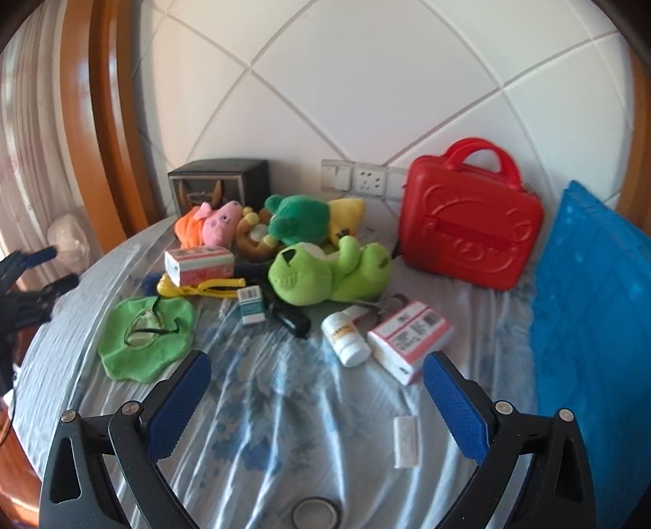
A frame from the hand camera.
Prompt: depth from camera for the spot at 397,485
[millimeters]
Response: 210mm, roughly.

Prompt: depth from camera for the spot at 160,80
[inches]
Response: Maybe 20.5in.

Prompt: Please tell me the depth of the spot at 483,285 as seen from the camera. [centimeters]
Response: Around 47.0cm.

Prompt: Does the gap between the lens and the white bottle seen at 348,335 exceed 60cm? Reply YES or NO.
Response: NO

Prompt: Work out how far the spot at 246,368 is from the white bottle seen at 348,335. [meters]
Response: They're about 0.157m apart.

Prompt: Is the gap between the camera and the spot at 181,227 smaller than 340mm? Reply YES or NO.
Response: NO

